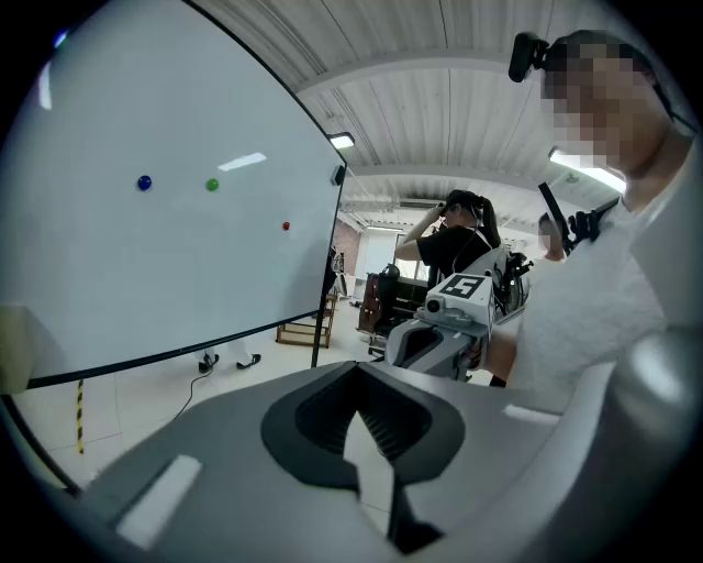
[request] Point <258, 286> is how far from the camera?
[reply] 0.540 m.
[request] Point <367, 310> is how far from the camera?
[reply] 2.624 m.
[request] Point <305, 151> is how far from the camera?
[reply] 0.592 m.
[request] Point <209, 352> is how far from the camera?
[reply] 1.123 m.
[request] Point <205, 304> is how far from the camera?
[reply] 0.368 m.
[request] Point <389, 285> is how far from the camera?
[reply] 1.981 m.
